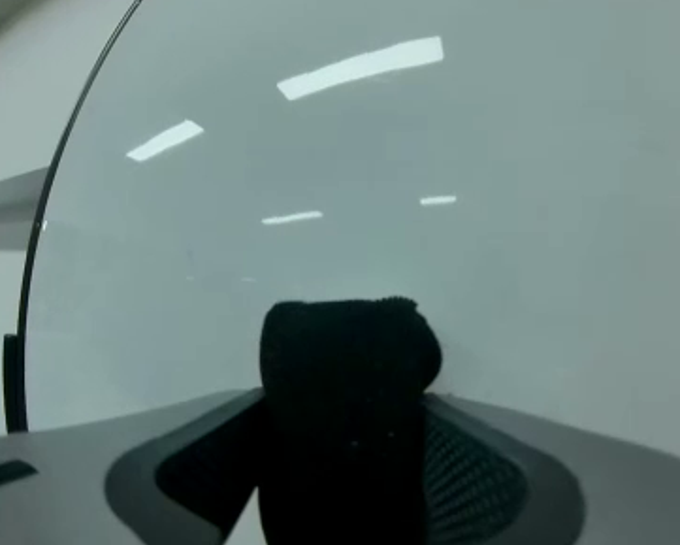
> The spot at (123,174) or the spot at (588,368), which one's closer? Use a full sentence.
For the spot at (588,368) versus the spot at (123,174), closer to the camera is the spot at (588,368).
> The large whiteboard located at (547,181) or the spot at (127,110), which one's closer? Use a full sentence.
For the spot at (127,110) versus the large whiteboard located at (547,181), closer to the camera is the large whiteboard located at (547,181).
> The spot at (300,63) or the spot at (462,42), which one's closer? Use a full sentence.
For the spot at (462,42) versus the spot at (300,63), closer to the camera is the spot at (462,42).
> Tell me the distance between the camera and the spot at (360,102). Use a full sentence.
The z-distance from the camera to the spot at (360,102) is 5.2 in.
